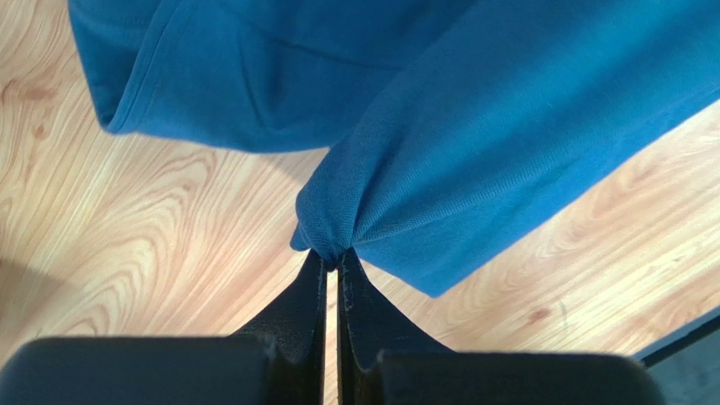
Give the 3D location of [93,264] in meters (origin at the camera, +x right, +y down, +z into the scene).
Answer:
(-0.161, 0.038, 0.264)

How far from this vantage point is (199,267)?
0.907 feet

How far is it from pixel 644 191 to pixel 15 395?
327 millimetres

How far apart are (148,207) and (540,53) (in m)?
0.209

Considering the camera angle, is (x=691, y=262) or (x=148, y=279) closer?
(x=148, y=279)

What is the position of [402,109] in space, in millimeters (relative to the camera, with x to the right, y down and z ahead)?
(12, -27, 133)

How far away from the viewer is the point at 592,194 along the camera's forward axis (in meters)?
0.284

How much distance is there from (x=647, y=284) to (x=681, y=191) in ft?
0.279

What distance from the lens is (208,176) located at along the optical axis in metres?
0.240

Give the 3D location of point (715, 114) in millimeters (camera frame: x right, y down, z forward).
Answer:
(198, -49, 261)

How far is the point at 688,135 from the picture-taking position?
0.875 ft

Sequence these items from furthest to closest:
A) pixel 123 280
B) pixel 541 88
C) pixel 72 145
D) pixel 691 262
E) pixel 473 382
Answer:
1. pixel 691 262
2. pixel 123 280
3. pixel 72 145
4. pixel 541 88
5. pixel 473 382

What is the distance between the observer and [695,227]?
314 mm

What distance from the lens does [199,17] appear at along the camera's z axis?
0.181 meters

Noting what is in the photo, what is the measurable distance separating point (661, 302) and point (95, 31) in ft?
1.344

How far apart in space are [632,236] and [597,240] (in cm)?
2.5

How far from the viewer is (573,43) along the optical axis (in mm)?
130

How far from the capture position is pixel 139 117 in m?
0.200

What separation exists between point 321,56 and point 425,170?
3.72 inches

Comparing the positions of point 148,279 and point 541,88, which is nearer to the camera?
point 541,88

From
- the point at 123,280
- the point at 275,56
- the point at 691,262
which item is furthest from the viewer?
the point at 691,262

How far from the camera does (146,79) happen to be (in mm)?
189

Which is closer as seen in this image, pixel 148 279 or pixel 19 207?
pixel 19 207
